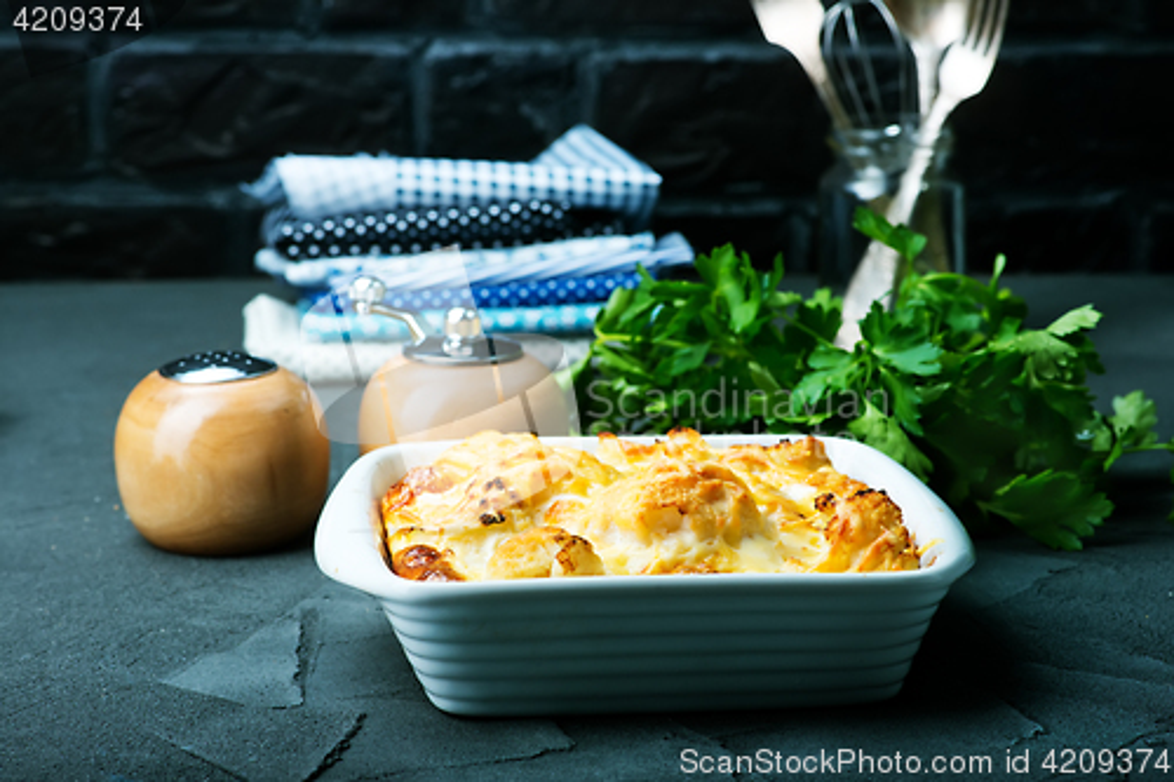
the stack of folded kitchen towel measured length:
0.219 m
breadth of the glass jar:
0.070 m
the golden brown crust @ (637, 510) overall length:
0.174 m
the wooden pepper grinder @ (456, 381) depth:
0.716 m
